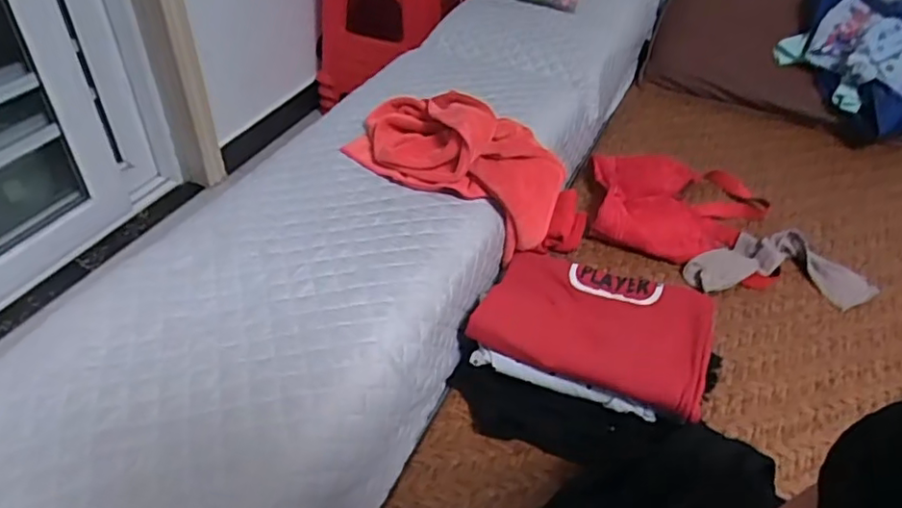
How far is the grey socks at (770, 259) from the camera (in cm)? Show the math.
Opposite edges: (682, 267), (878, 292)
Actual size: about 27.7 cm
Size in the image = sqrt((878 - 682)^2 + (292 - 267)^2) = 198 px
Focal length: about 630 px
Distance from the camera = focal length * actual size / size in the image = 630 * 27.7 / 198 = 88.1 cm
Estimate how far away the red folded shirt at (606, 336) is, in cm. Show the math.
Opposite edges: (474, 307), (706, 386)
Actual size: about 27.0 cm
Size in the image = sqrt((706 - 474)^2 + (386 - 307)^2) = 245 px
Distance from the camera = focal length * actual size / size in the image = 630 * 27.0 / 245 = 69.4 cm
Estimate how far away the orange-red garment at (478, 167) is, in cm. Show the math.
Opposite edges: (378, 105), (580, 243)
Actual size: about 29.5 cm
Size in the image = sqrt((580 - 378)^2 + (243 - 105)^2) = 245 px
Distance from the camera = focal length * actual size / size in the image = 630 * 29.5 / 245 = 75.9 cm
